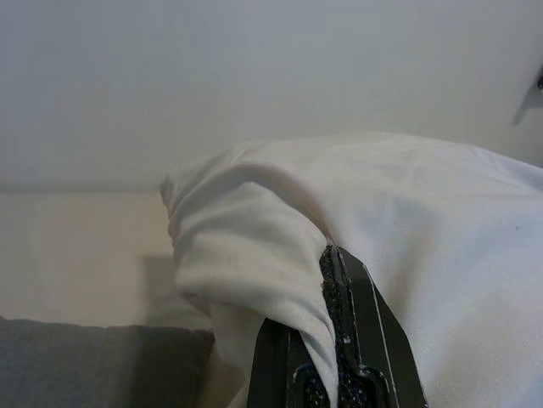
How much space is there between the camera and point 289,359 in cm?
6.7

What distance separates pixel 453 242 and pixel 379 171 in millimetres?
54

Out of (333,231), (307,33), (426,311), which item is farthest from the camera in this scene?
(307,33)

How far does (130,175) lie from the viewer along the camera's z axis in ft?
2.860

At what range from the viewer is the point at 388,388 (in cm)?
6.1

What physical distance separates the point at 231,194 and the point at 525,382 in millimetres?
109

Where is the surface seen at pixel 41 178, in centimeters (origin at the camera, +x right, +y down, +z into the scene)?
(-56.5, -6.2, 84.3)

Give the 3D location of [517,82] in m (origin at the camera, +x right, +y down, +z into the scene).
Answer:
(0.705, -0.353, 1.014)

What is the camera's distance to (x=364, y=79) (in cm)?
88.0

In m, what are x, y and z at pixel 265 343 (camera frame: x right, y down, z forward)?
(-0.002, 0.029, 0.072)

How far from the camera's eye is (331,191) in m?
0.127

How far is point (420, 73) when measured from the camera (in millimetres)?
906

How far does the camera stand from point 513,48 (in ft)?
3.060

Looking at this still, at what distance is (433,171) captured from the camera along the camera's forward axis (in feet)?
0.519

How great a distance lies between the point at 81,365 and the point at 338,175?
375 mm

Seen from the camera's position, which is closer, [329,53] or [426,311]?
[426,311]

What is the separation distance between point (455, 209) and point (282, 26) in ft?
2.560

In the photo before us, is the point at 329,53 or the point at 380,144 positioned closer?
the point at 380,144

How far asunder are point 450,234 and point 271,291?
0.221ft

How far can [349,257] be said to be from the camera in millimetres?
92

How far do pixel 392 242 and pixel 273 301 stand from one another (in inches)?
2.15

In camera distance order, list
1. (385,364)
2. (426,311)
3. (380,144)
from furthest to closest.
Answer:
(380,144), (426,311), (385,364)

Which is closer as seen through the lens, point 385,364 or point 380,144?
point 385,364
